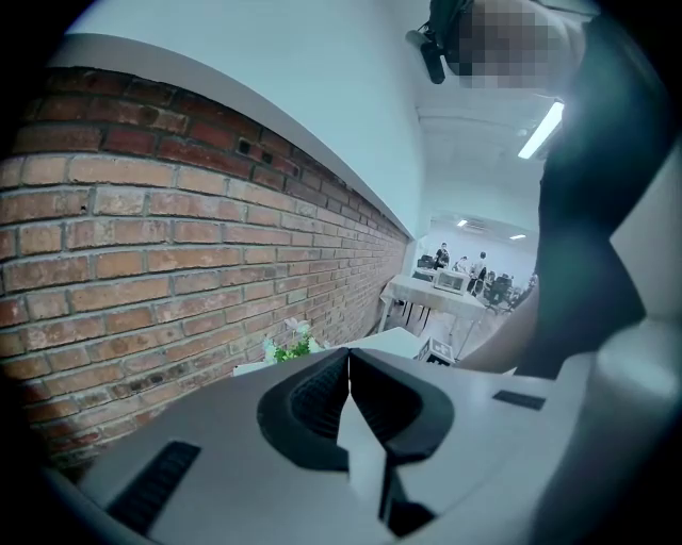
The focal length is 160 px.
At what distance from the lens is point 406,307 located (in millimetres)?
2838

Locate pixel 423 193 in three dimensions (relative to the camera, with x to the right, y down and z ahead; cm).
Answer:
(162.6, -157.5, 286.3)

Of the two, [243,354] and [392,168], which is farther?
[392,168]

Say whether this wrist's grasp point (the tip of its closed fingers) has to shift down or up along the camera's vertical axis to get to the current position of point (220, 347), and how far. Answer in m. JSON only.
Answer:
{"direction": "down", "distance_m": 0.177}

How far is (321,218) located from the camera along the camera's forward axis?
2.215 feet

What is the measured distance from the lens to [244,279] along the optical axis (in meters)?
0.434

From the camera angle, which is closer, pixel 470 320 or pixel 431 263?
pixel 470 320

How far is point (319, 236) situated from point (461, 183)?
3399mm

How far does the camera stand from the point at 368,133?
1.826 feet

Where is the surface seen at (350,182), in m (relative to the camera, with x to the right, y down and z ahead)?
(0.033, -0.400, 0.670)

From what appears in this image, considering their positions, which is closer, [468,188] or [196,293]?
[196,293]

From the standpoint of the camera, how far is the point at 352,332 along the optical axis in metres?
1.403

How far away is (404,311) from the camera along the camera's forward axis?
9.141 feet

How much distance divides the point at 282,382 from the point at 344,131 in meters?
0.632

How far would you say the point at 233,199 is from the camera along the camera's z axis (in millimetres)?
350

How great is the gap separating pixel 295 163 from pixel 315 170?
10.8 cm

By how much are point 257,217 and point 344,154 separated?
0.349 metres

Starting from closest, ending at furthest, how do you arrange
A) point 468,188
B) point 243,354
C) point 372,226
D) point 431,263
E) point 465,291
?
point 243,354, point 372,226, point 465,291, point 468,188, point 431,263

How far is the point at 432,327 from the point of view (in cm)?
243.4

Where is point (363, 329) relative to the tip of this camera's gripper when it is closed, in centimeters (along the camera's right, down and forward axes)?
(23.0, 59.9, 162.8)

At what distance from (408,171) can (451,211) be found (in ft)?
6.496

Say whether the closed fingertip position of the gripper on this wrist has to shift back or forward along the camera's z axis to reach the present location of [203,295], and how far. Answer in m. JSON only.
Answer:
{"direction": "forward", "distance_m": 0.223}

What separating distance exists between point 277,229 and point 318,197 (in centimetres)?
23.7

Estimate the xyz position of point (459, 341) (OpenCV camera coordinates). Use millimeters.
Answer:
(1829, 1094, 2082)

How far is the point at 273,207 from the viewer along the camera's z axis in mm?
462

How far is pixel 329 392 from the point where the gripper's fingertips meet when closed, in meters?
0.037

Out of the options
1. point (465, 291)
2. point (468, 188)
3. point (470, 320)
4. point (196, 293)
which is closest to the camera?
point (196, 293)
